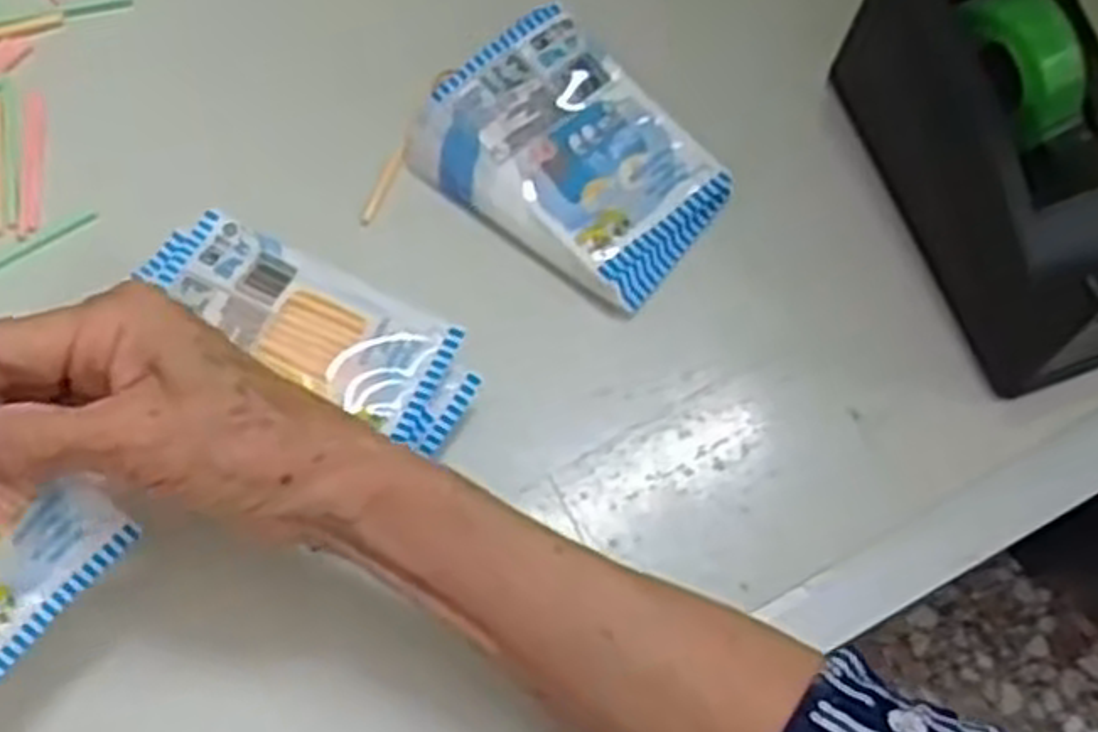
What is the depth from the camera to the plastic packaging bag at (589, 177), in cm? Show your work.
Edge pixels: (440, 77), (673, 270)
True size across the line of sight ≈ 11.7 cm
Apparent size = √((673 - 440)² + (270 - 77)²) = 303 px
Focal length ≈ 1250 px
Depth = focal length × true size / apparent size = 1250 × 11.7 / 303 = 48.3 cm
